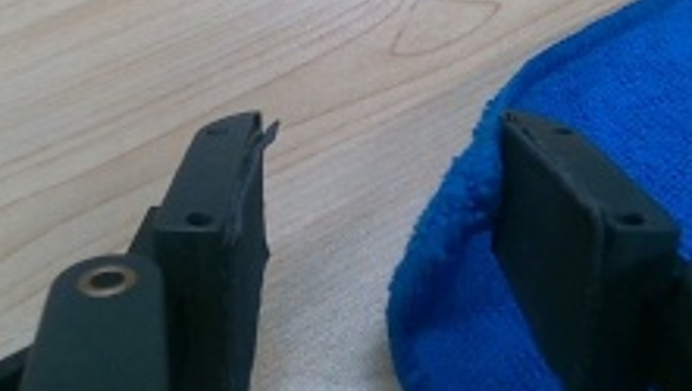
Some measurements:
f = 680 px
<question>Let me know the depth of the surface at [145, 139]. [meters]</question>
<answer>I'd estimate 0.141 m.</answer>
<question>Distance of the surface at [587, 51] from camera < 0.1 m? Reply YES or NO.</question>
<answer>NO</answer>
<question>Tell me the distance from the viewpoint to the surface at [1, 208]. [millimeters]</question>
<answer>It's 132 mm away.</answer>
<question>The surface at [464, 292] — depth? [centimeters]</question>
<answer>10.6 cm or so.</answer>
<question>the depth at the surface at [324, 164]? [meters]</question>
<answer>It's about 0.141 m away.</answer>
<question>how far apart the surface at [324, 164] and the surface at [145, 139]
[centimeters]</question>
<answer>Best guess: 3.8 cm.</answer>
